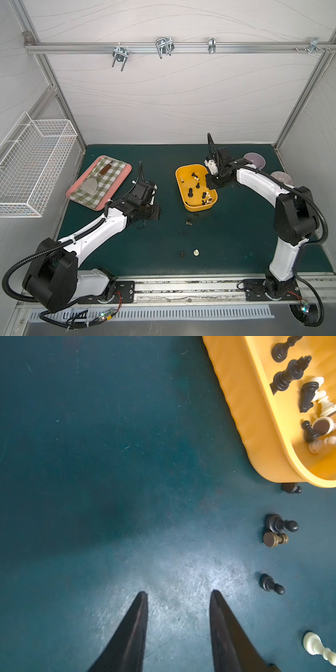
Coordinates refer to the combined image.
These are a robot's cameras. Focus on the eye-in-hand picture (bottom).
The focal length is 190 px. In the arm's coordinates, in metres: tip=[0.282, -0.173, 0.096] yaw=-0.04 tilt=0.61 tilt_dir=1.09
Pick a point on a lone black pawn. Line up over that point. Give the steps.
Lone black pawn: pixel (272, 583)
Spot straight below the gripper: (152, 564)
Gap right in the image ≈ 0.128 m
Gap up in the image ≈ -0.027 m
Image right, in the arm's axes = (cos(yaw), sin(yaw)) = (cos(-0.04), sin(-0.04)) = (0.999, -0.040)
Image up, in the arm's axes = (-sin(yaw), cos(yaw)) = (0.040, 0.999)
Move = gap right × image right + gap up × image up = 0.128 × (0.999, -0.040) + (-0.027) × (0.040, 0.999) = (0.127, -0.032) m
Goal = tip + move = (0.282, -0.173) + (0.127, -0.032) = (0.409, -0.205) m
Length of the move = √(0.127² + (-0.032)²) = 0.131 m
Lined up before moving (within 0.02 m)? 0.131 ≥ 0.02, so no
